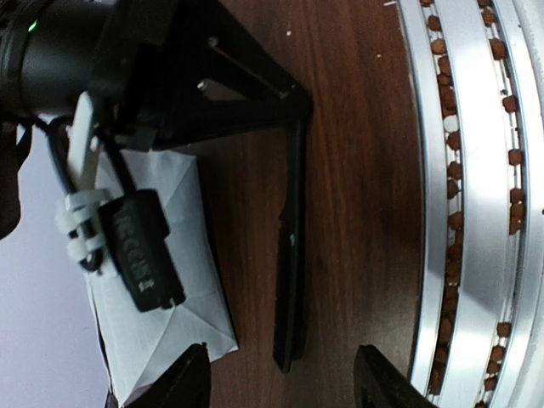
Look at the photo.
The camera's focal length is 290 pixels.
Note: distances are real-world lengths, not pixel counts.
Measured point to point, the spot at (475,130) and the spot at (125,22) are 14 cm apart.
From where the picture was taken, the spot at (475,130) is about 10 cm away.
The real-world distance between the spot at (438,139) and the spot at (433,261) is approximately 6 cm.
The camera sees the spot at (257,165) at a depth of 19 cm.
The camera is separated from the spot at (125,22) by 7 cm.
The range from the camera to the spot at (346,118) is 14 cm.
